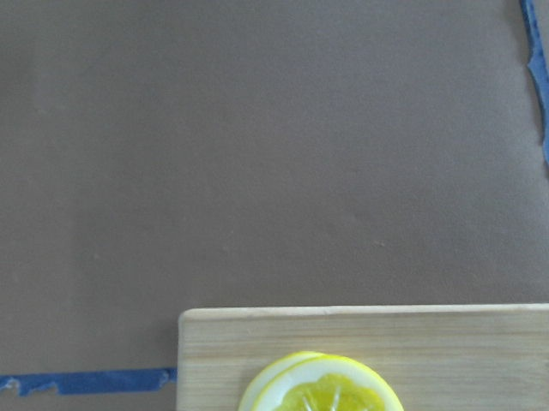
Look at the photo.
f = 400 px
Depth-wise, of point (292, 106) and point (203, 341), the nearer is point (203, 341).
The distance between the lens and point (355, 196) is 19.5 centimeters.
The distance from the camera to point (486, 301) is 18.1 centimeters.
Seen from the camera, point (287, 214) lies at a depth of 19.5 centimeters.
The distance between the camera and point (82, 190) comes out to 20.4 centimeters.
The range from the camera to point (71, 52) is 22.1 centimeters.
A straight line from point (82, 190) to point (355, 196) would be 13.9 centimeters long.
